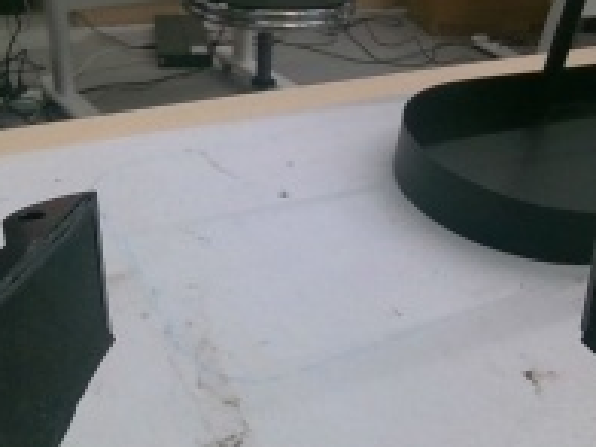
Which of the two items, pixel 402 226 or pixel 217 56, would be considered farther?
pixel 217 56

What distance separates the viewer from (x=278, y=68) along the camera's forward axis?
221.5cm

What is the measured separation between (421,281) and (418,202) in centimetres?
6.3

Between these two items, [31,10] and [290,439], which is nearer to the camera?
[290,439]

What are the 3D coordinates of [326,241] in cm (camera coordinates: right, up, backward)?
(1.4, -0.9, -31.8)

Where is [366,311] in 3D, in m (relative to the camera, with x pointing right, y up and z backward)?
(0.029, -0.037, -0.278)

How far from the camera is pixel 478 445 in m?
0.226

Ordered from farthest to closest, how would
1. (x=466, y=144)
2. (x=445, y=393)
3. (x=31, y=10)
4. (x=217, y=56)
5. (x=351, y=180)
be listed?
1. (x=31, y=10)
2. (x=217, y=56)
3. (x=466, y=144)
4. (x=351, y=180)
5. (x=445, y=393)

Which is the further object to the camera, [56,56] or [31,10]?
[31,10]

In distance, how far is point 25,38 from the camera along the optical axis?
2255 millimetres

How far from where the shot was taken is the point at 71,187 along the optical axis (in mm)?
343

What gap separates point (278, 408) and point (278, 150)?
19.5 centimetres

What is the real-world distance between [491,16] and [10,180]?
263.9 centimetres

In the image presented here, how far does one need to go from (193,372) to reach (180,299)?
0.134 ft

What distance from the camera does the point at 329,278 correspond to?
0.296 m

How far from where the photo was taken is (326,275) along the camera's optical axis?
0.975ft

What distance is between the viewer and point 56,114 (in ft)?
5.842

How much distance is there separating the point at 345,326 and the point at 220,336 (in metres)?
0.051

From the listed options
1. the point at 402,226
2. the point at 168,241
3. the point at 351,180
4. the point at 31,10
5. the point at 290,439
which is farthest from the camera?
the point at 31,10

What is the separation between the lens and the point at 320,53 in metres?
2.379

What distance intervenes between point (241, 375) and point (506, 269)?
141 mm

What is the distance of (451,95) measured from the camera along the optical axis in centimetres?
42.0

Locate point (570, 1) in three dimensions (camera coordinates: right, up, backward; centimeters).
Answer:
(16.9, 13.8, -41.2)
